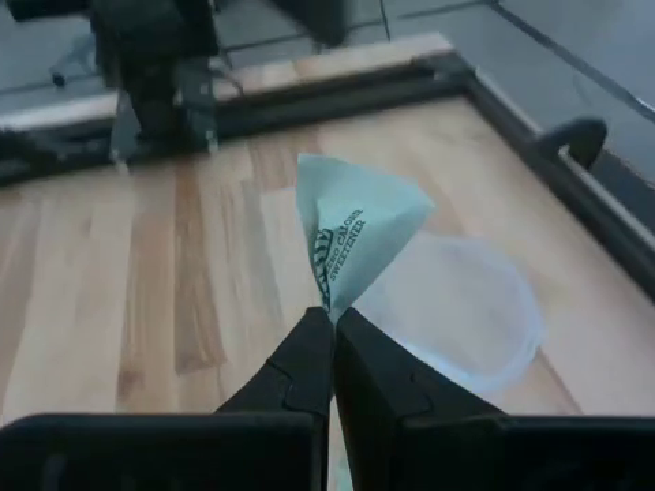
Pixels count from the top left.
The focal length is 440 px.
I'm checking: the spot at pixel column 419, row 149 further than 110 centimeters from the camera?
No.
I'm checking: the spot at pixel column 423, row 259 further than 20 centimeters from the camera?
Yes.
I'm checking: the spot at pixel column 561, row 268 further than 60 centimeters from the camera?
No.
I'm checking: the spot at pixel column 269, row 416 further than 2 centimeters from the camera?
Yes.
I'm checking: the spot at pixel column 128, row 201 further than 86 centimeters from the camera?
No.
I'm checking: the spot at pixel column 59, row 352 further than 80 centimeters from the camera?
No.
